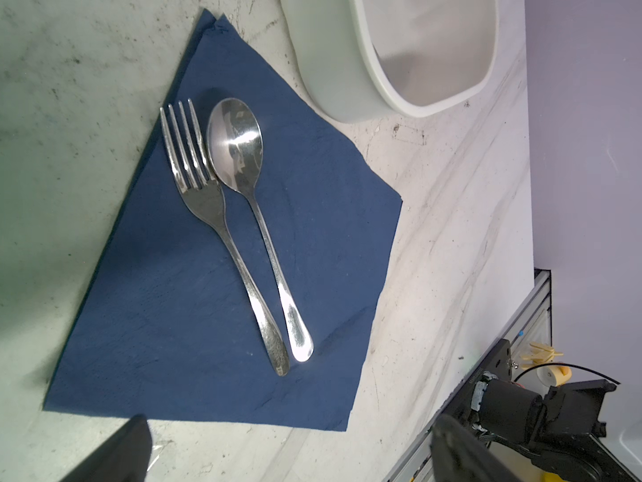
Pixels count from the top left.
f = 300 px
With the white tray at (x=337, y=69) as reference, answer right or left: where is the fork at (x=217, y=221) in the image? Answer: left
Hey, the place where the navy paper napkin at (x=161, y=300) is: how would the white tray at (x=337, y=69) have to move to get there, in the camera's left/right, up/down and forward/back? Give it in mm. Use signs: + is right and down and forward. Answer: -95, 123, -15
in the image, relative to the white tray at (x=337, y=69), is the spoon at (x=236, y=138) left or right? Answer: left
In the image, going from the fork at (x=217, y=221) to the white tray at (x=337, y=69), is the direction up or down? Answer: up
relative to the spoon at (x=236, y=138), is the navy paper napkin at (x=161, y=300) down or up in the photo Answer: down
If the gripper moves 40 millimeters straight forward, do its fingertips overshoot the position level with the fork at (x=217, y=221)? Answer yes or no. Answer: No
